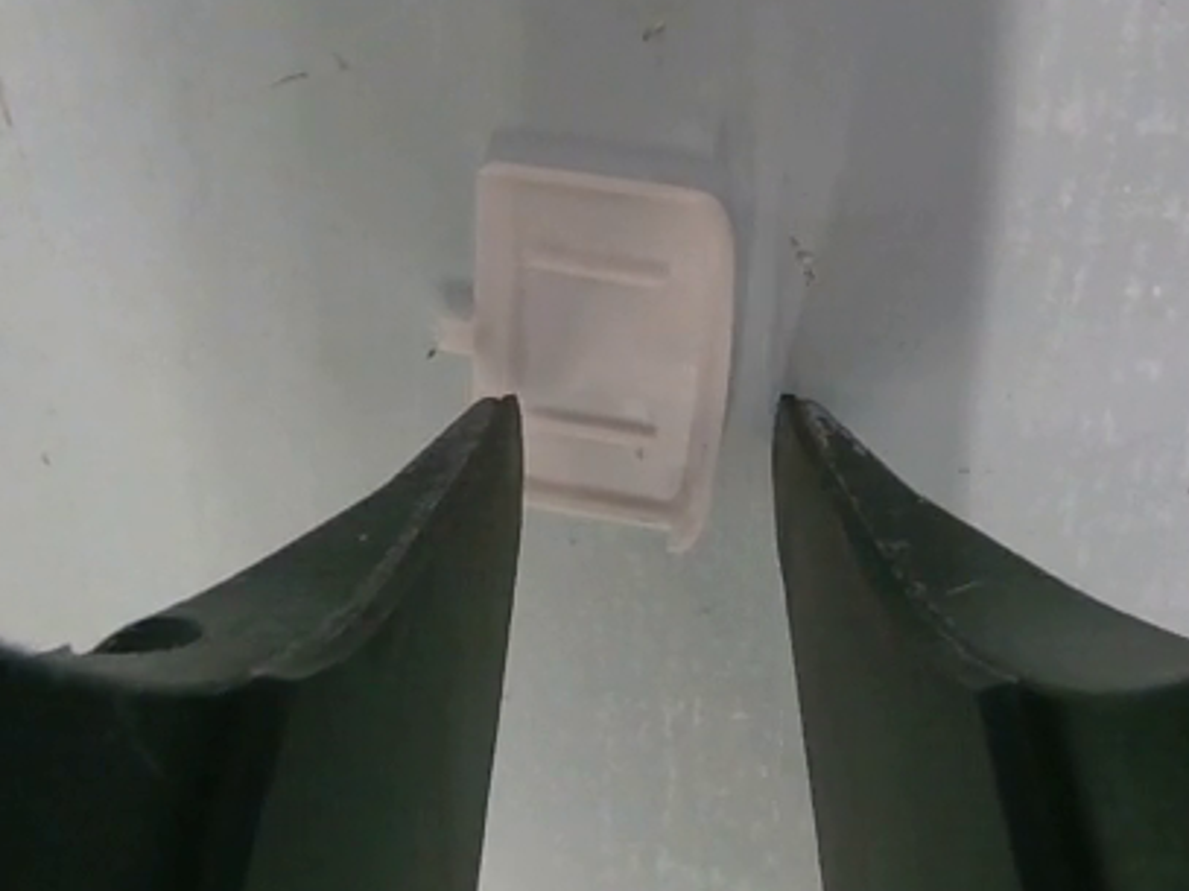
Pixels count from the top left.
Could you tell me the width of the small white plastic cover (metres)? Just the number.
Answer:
0.036
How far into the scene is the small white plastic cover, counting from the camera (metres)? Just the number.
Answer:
0.152
